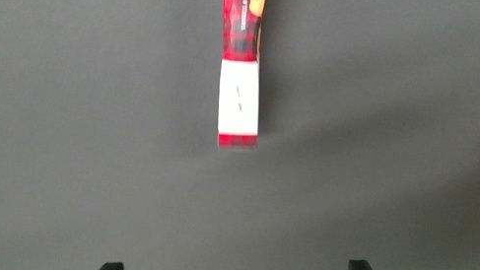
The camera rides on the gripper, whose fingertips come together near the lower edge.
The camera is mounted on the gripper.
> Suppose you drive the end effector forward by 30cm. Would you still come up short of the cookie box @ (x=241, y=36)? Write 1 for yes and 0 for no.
0
